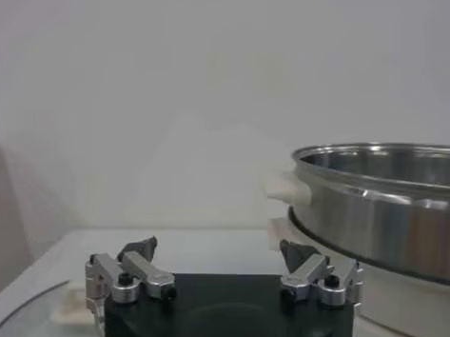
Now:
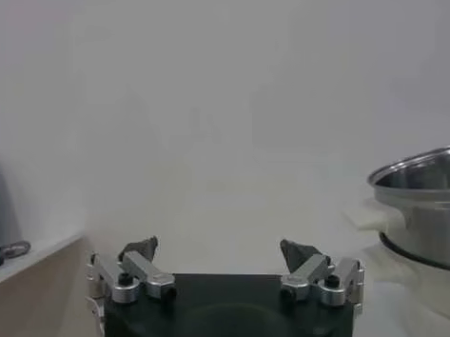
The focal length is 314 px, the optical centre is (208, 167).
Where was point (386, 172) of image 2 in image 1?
[312, 152]
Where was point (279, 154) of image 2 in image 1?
[222, 113]
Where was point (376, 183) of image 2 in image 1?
[300, 159]
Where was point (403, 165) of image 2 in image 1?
[330, 150]
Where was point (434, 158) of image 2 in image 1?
[357, 150]
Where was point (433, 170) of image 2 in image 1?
[353, 160]
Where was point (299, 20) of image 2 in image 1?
out of view
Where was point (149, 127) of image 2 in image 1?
[92, 45]
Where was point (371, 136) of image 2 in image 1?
[313, 118]
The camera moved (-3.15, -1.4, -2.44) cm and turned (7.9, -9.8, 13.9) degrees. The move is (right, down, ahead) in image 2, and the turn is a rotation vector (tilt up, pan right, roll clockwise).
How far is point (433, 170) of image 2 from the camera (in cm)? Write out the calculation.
In image 1: (353, 160)
Lens distortion: small
Without the rotation = (353, 160) rotated by (-7.9, 9.8, -13.9) degrees = (422, 159)
Parallax in x = 422 - 433 = -11 px
Pixels from centre = 422 - 208 = 214 px
Depth = (focal length · move right - pixels from centre · move ahead) / parallax = (314 · (-3.15) - 214 · (-2.44)) / (-11) = (-989.1 - (-522.16)) / (-11) = -466.94 / (-11) = 42.4 cm
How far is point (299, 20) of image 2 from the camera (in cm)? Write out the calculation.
In image 1: out of view, so can't triangulate
Depth ≈ 65.3 cm
